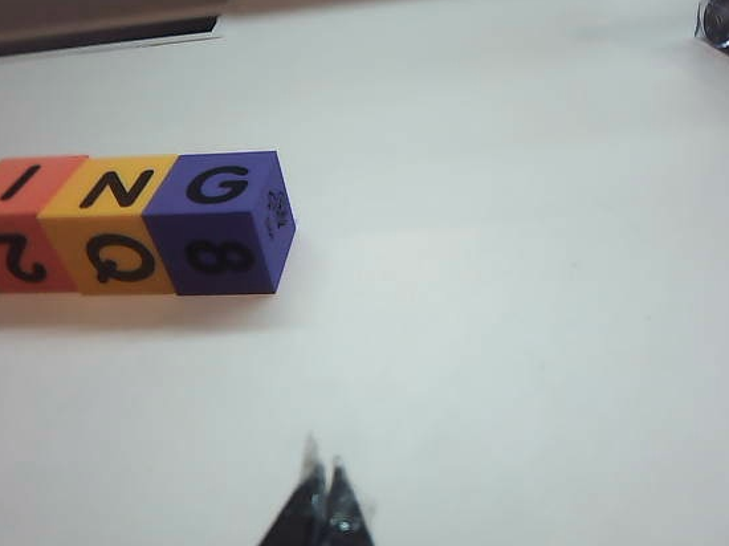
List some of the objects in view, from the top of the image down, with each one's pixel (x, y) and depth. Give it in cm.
- yellow letter block: [94, 221], 27.7 cm
- purple letter block: [218, 223], 27.1 cm

